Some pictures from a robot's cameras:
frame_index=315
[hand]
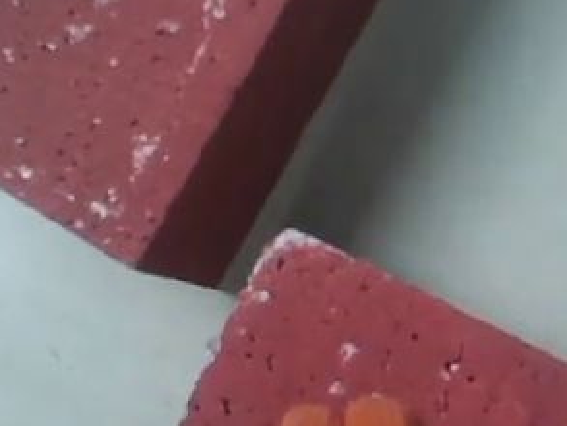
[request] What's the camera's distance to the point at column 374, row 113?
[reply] 0.232m
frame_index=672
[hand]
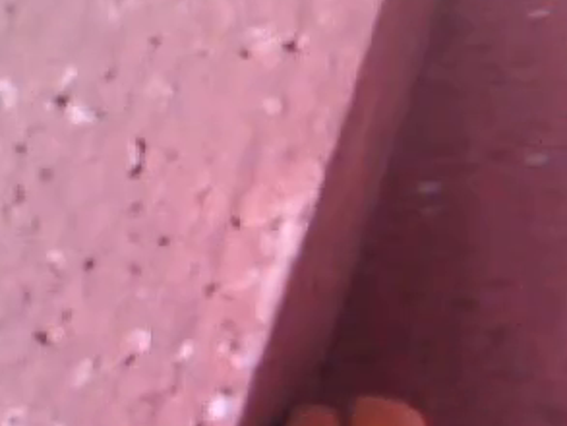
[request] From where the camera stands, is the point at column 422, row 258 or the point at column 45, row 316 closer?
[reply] the point at column 45, row 316
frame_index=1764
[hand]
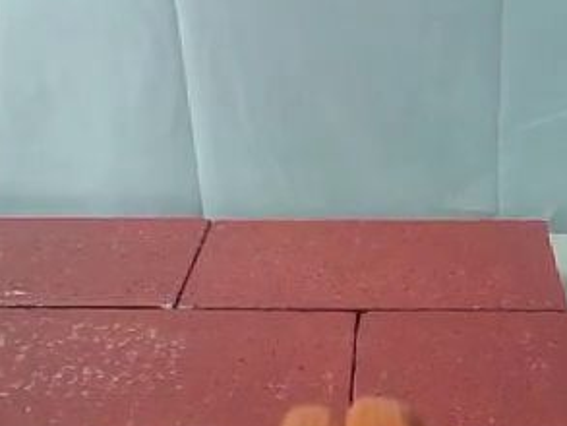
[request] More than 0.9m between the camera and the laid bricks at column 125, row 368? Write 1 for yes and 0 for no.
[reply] 0
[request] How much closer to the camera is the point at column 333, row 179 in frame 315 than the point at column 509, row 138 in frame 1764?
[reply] 0.506m
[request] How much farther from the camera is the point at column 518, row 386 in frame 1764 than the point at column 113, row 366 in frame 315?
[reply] 0.260m
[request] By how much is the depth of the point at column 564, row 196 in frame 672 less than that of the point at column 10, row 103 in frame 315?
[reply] 0.061m
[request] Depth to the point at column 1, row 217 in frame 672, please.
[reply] 0.105m
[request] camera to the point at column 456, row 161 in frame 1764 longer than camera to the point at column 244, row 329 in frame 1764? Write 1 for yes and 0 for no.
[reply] 1
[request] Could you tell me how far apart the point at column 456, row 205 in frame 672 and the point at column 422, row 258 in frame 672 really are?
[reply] 0.009m
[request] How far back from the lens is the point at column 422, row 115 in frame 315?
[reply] 0.229m
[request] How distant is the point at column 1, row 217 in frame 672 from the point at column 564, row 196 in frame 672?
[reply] 0.080m
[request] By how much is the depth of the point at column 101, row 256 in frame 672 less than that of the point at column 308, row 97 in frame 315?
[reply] 0.124m
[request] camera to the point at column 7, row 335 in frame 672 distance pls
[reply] 0.102m
